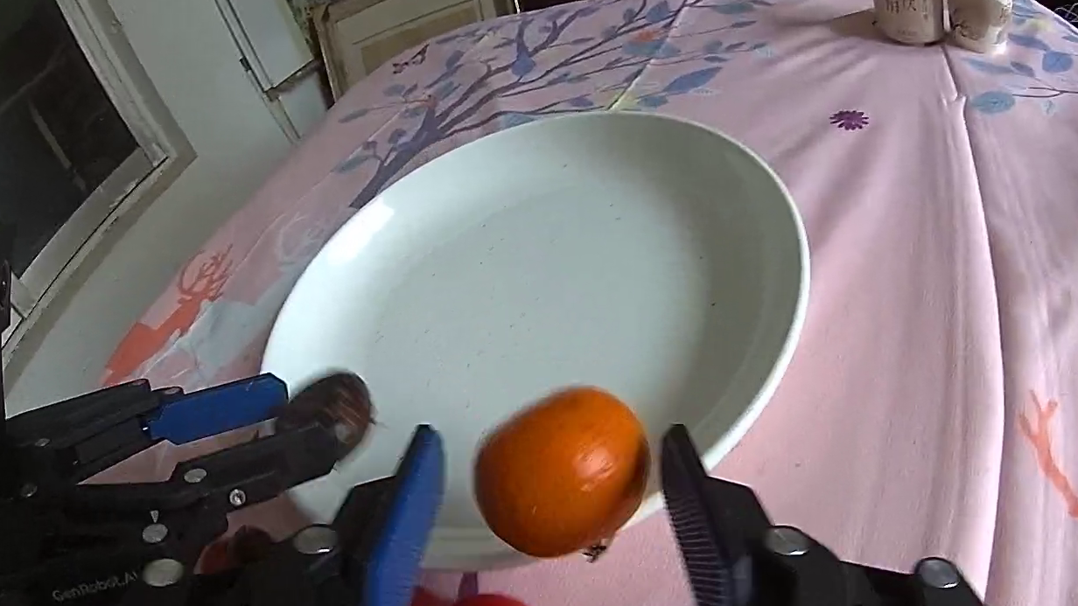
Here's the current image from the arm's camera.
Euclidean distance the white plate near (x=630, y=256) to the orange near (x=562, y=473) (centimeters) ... 17.1
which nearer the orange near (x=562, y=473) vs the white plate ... orange
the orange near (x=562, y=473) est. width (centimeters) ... 3.6
